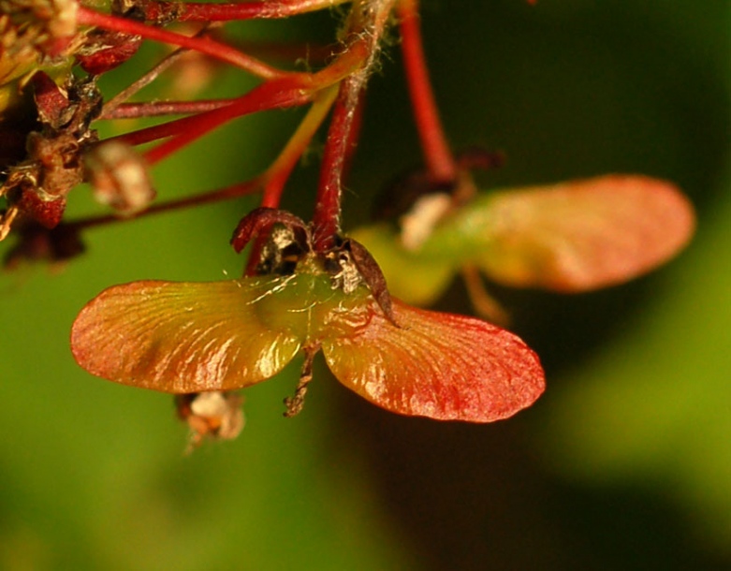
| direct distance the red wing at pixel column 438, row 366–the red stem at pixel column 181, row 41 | 2 cm |
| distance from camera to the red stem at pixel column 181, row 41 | 8 cm |
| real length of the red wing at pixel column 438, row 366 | 1 cm |
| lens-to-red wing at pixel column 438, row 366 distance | 8 cm |
